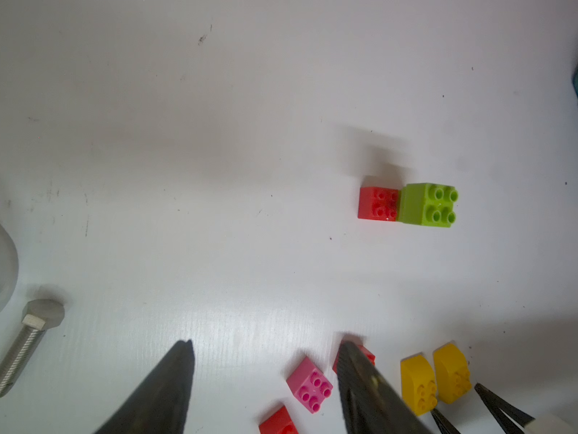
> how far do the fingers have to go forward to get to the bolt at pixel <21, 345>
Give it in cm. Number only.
5.0
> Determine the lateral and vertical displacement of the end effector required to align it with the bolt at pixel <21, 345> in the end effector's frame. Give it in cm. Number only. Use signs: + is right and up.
[-17.1, -6.3]
